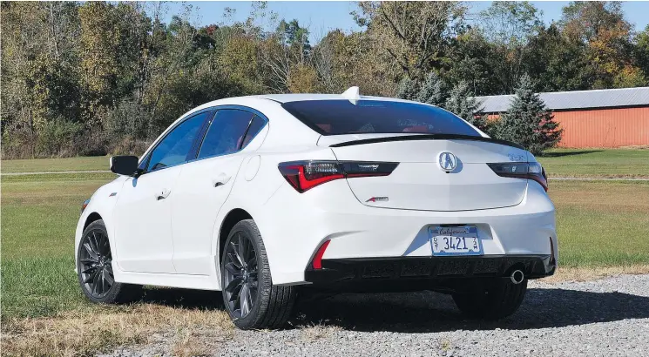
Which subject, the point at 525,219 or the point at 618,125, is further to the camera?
the point at 618,125

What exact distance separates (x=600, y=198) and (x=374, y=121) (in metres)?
23.6

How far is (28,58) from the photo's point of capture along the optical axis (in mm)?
71250

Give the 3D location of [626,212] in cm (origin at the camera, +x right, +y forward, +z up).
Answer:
(734, 2352, -81)

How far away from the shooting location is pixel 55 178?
43156 millimetres

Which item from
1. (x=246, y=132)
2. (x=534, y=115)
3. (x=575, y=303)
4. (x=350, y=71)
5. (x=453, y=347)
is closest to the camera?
(x=453, y=347)

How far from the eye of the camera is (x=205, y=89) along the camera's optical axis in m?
77.9

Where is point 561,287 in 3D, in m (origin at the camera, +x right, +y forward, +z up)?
(2.32, 9.50, -1.07)

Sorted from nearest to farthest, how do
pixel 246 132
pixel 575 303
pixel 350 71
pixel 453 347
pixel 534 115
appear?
pixel 453 347, pixel 246 132, pixel 575 303, pixel 534 115, pixel 350 71

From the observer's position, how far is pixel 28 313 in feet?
24.4

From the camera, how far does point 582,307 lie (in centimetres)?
805

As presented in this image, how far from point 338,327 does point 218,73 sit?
7409 cm

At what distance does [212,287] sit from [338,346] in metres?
1.35

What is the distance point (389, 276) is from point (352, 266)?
0.30 meters

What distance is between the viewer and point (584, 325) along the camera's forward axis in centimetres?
696

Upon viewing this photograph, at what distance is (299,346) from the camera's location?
5957 mm

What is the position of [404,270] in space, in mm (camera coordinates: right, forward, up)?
(512, 6184, -587)

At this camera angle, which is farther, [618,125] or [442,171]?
[618,125]

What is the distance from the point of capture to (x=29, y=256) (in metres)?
14.8

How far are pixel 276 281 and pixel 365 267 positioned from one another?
577 millimetres

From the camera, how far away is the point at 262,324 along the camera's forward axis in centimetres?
642

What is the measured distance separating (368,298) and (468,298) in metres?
1.27
